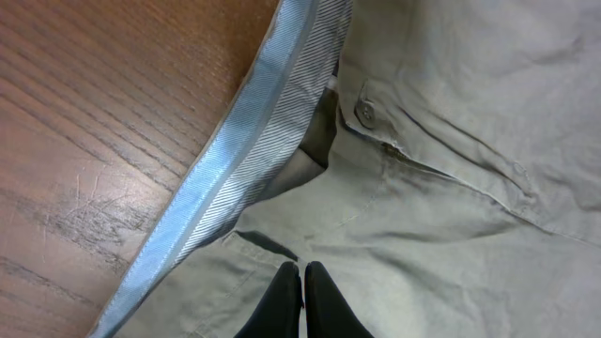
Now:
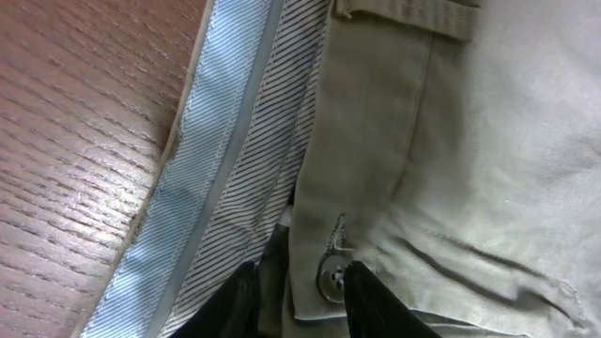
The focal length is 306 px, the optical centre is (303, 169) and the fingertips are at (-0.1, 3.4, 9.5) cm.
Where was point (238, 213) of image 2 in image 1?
[303, 77]
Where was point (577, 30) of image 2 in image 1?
out of view
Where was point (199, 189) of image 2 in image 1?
[282, 60]
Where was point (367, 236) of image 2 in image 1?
[380, 98]
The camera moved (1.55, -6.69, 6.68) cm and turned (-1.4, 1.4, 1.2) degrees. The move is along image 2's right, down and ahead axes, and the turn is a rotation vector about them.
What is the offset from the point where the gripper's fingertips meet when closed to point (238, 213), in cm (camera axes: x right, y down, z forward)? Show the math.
In image 1: (303, 77)
Lens distortion: small
Corrected for the turn = (303, 77) rotated by (1.4, -1.4, -1.2) degrees = (293, 69)
Parallax in y = 69 - 213 = -144 px
Pixels from centre = 69 - 169 = -100 px
Depth = (focal length × move down - pixels from centre × move ahead) / parallax = (306 × (-6.69) - (-100) × 6.68) / (-144) = (-2047.14 - (-668)) / (-144) = -1379.14 / (-144) = 9.6 cm
Right of the camera = (x - centre x) × depth / focal length = (238 - 303) × 9.6 / 306 = -2.0 cm
Down from the camera = (y - centre y) × depth / focal length = (213 - 169) × 9.6 / 306 = 1.4 cm
Offset = (right, down, depth) - fingertips = (-2.0, 1.4, 9.6) - (-0.1, 3.4, 9.5) = (-1.9, -2.0, 0.1) cm
Between the fingers? maybe
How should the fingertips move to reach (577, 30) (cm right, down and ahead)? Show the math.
In image 1: out of view, so can't triangulate
Depth ≈ 11.7 cm
Right of the camera ≈ 10.6 cm
Down from the camera ≈ -5.4 cm
Offset = (right, down, depth) - fingertips = (10.6, -5.4, 11.7) - (-0.1, 3.4, 9.5) = (10.7, -8.8, 2.2) cm
Between the fingers? no
